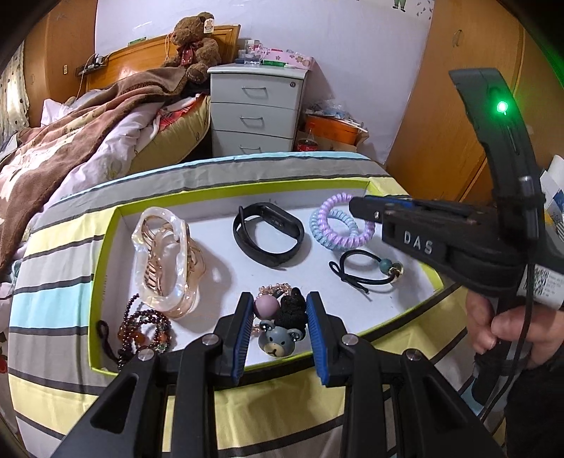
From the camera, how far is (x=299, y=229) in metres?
0.190

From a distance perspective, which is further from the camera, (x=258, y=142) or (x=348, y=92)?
(x=348, y=92)

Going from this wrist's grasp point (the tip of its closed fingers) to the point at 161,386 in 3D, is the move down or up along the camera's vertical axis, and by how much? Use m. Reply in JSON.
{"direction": "down", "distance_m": 0.019}

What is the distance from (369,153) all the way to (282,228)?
4.463ft

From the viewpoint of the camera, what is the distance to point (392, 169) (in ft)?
3.747

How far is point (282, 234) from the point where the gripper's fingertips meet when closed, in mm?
84

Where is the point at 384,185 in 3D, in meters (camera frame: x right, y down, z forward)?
(0.162, -0.088, 0.296)

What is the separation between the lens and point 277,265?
6.98 inches

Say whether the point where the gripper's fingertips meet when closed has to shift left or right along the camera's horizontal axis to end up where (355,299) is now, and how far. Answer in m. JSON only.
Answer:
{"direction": "right", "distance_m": 0.064}

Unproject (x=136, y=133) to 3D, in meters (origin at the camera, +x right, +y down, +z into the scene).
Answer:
(-0.441, -0.337, 0.501)

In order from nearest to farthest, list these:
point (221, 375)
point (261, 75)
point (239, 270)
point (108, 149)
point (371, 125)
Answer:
point (221, 375)
point (239, 270)
point (108, 149)
point (261, 75)
point (371, 125)

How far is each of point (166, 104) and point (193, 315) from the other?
2.987 feet

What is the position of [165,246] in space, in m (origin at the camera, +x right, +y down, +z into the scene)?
(-0.101, 0.003, 0.175)

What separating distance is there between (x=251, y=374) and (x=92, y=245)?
20.0 cm

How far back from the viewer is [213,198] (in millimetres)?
194

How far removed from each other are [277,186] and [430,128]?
0.939 metres

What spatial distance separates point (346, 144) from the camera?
103.0cm

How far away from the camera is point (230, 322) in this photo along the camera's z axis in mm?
89

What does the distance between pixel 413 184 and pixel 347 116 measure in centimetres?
56.4

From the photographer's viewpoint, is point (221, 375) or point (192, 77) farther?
point (192, 77)

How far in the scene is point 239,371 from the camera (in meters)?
0.070

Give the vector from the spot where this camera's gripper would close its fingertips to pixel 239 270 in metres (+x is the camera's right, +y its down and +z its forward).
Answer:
(-0.031, -0.012, 0.043)

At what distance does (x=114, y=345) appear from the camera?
10.8 centimetres

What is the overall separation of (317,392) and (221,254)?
0.439ft

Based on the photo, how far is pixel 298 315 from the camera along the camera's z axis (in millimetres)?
105

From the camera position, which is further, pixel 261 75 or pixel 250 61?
pixel 250 61

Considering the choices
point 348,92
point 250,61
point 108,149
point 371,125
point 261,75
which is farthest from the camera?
point 371,125
